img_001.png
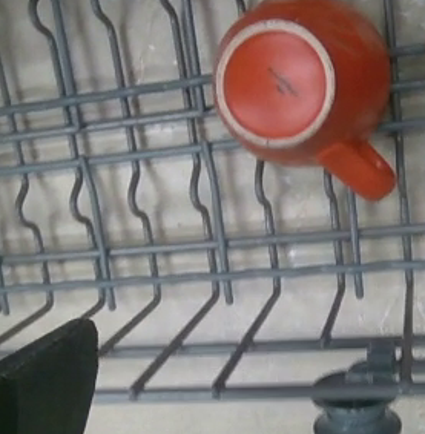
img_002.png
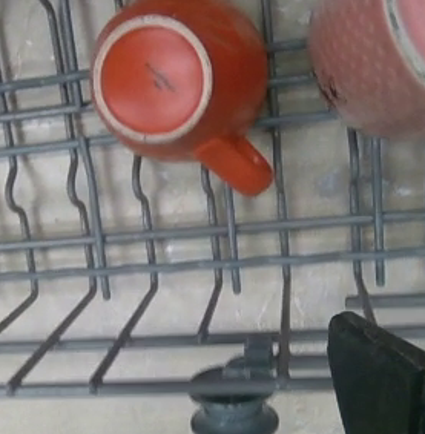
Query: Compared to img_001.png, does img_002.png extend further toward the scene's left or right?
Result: Right
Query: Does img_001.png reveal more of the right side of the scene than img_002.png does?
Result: No
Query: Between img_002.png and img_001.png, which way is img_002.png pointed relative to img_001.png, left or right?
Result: Right
